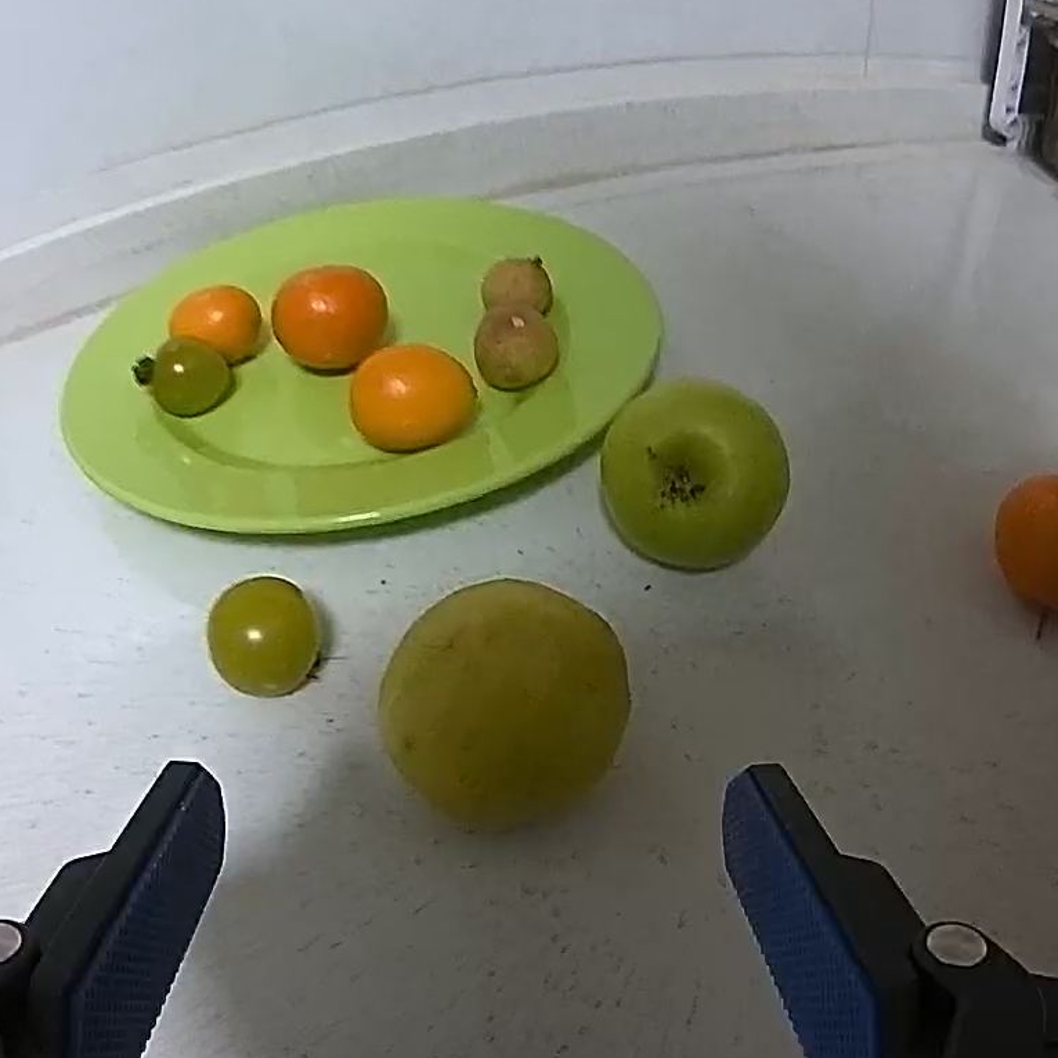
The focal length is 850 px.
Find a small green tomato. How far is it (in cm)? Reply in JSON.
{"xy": [263, 636], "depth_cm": 19.3}
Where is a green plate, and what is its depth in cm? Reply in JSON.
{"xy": [235, 502], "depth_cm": 23.1}
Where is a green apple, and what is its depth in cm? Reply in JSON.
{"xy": [694, 475], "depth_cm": 20.1}
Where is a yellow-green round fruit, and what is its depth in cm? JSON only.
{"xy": [505, 703], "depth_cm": 15.1}
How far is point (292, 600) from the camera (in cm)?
20.0
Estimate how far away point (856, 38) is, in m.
0.433
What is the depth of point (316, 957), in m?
0.158
